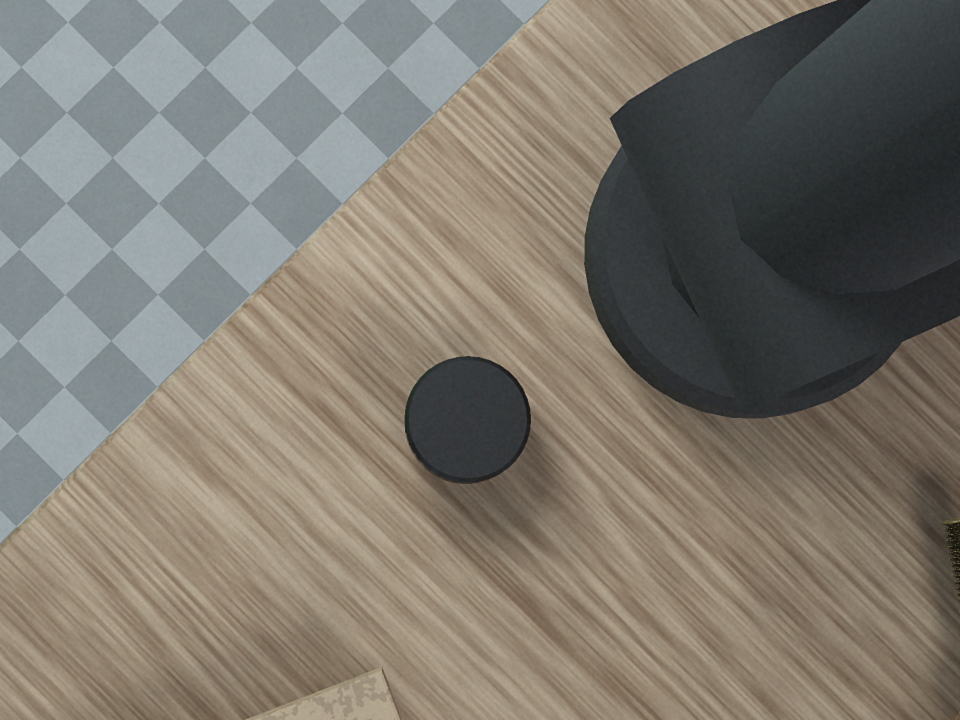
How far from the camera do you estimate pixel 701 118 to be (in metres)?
0.592

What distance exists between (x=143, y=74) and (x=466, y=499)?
69.5 cm

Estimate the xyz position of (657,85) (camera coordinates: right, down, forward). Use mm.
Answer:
(48, -74, 599)

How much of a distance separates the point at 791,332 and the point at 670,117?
0.067 meters

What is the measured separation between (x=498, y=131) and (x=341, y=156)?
0.627 meters

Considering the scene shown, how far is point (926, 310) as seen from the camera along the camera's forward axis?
1.911ft

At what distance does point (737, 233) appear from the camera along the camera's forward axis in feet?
1.945

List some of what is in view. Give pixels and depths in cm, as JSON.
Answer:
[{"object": "cylinder", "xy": [467, 420], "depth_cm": 70.9}]

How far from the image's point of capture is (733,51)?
0.587 meters

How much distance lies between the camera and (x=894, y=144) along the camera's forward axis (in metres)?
0.478

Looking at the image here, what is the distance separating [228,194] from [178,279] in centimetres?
6.0

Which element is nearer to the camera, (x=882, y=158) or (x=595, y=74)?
(x=882, y=158)

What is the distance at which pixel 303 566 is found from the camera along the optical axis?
72.9cm

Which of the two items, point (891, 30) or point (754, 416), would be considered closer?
point (891, 30)

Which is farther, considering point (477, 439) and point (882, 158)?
point (477, 439)

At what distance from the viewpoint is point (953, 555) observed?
72.6 centimetres

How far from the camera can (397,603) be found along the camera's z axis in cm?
72.9

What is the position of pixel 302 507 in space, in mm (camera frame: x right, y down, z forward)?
(-58, 49, 730)
